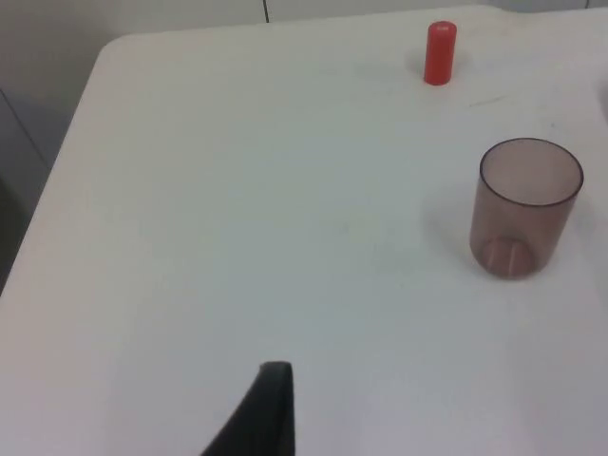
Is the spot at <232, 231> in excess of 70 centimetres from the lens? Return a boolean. false
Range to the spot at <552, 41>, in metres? 0.668 metres
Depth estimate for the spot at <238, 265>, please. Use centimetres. 50.2 centimetres
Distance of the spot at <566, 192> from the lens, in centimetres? 42.0 centimetres
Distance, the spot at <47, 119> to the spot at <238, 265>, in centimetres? 52.5 centimetres
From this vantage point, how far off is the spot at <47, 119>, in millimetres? 865 millimetres
